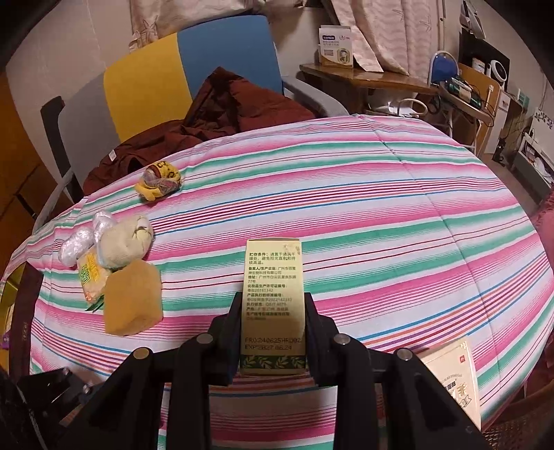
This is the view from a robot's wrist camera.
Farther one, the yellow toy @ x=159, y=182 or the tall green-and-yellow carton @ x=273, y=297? Looks like the yellow toy.
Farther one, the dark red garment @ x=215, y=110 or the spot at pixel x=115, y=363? Looks like the dark red garment @ x=215, y=110.
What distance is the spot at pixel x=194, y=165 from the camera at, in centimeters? I'd say 32.4 cm.
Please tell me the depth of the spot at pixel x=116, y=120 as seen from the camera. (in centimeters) Roughly 63.8 cm.
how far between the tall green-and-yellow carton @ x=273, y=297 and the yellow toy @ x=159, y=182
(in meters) Looks like 0.255 m.
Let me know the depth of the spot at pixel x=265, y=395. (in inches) Looks like 5.0 in.
